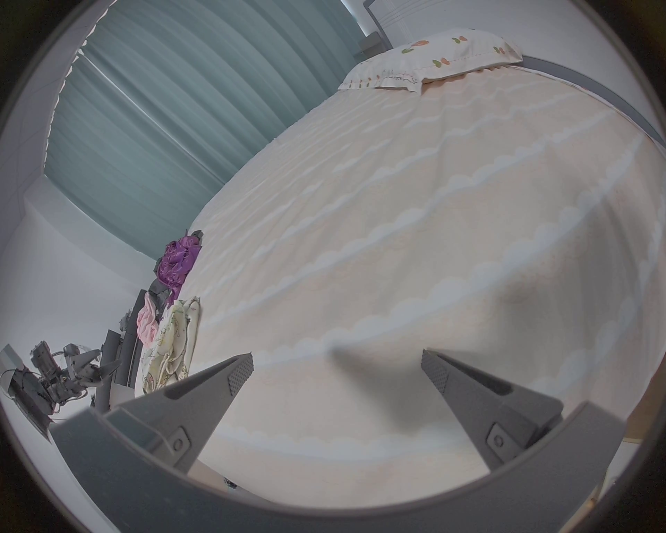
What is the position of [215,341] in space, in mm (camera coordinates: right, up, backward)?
(-171, -109, -221)

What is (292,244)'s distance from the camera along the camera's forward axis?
0.222m

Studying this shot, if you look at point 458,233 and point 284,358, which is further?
point 284,358

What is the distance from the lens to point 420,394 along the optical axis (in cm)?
8.2

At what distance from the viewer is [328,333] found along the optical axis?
13.5 cm

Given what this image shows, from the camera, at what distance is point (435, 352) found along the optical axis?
8.3 cm

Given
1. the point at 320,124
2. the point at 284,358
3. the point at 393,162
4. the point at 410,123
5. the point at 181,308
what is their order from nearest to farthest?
1. the point at 284,358
2. the point at 393,162
3. the point at 410,123
4. the point at 181,308
5. the point at 320,124

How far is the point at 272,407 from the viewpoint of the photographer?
0.126 m

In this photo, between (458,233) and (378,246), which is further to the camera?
(378,246)

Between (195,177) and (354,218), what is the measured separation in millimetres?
1825

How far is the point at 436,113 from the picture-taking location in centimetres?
19.3

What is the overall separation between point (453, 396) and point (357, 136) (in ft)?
1.212

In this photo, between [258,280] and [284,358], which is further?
[258,280]

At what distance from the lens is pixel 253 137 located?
1.169 metres

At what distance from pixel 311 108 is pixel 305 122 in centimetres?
68.9

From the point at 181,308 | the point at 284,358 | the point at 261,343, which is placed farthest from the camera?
the point at 181,308

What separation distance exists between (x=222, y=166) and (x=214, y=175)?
0.120m

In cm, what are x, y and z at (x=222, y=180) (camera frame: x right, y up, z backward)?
(-99.8, 78.3, -137.6)

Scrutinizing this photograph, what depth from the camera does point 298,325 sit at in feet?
0.509

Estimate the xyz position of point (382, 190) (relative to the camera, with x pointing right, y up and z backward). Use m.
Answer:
(0.053, 0.081, -0.178)

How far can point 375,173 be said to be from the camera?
19.8 centimetres

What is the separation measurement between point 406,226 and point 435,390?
12.1 cm

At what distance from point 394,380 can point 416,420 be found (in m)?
0.027
